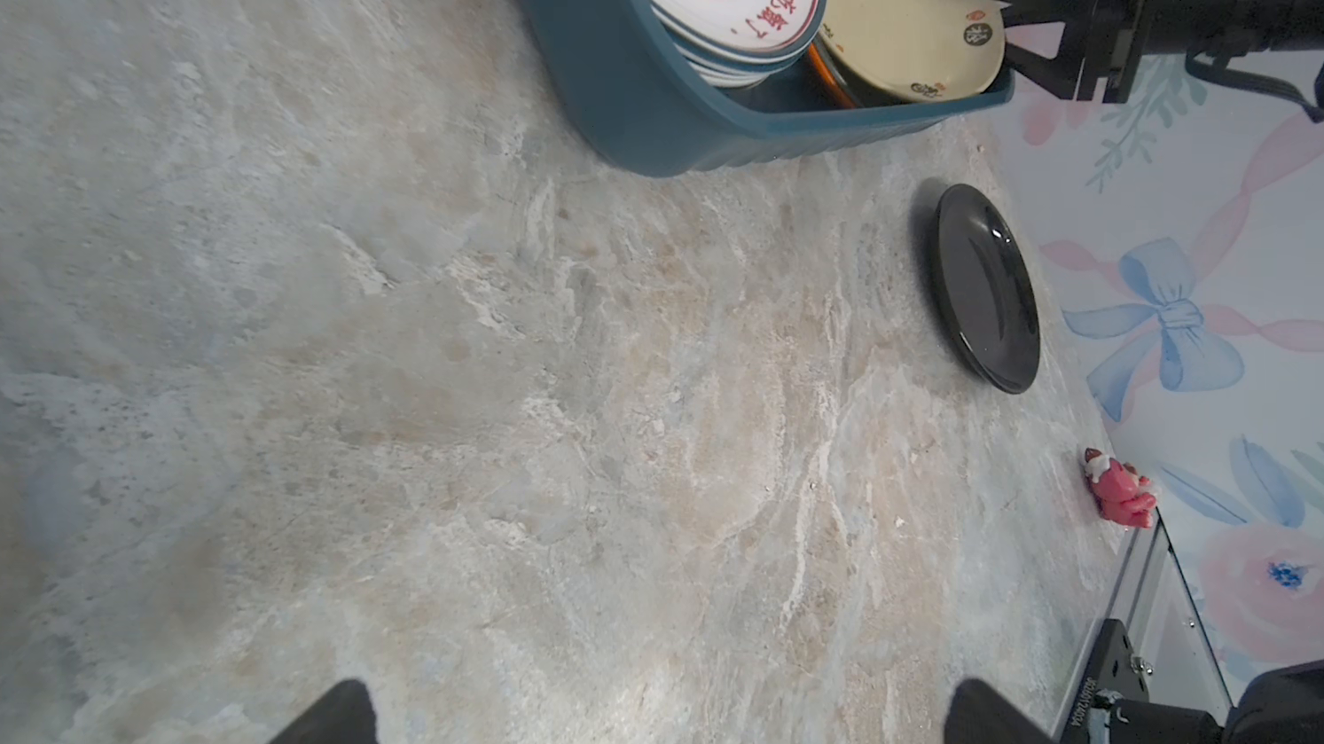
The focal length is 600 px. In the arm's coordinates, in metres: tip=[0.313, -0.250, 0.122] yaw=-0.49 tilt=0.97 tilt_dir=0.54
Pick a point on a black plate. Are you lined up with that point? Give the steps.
Black plate: pixel (985, 297)
Going straight down, the gripper lands at: (451, 644)
Offset right in the image ~ 0.374 m
Offset up in the image ~ 0.203 m
Image right, in the arm's axes = (cos(yaw), sin(yaw)) = (cos(-0.49), sin(-0.49)) = (0.882, -0.471)
Image up, in the arm's axes = (-sin(yaw), cos(yaw)) = (0.471, 0.882)
Move = offset right * image right + offset up * image up = 0.374 * (0.882, -0.471) + 0.203 * (0.471, 0.882) = (0.425, 0.003) m
Goal = tip + move = (0.313, -0.250) + (0.425, 0.003) = (0.738, -0.247) m
Distance to move = sqrt(0.425**2 + 0.003**2) = 0.425 m
Lined up (within 0.02 m)? 0.425 >= 0.02, so no
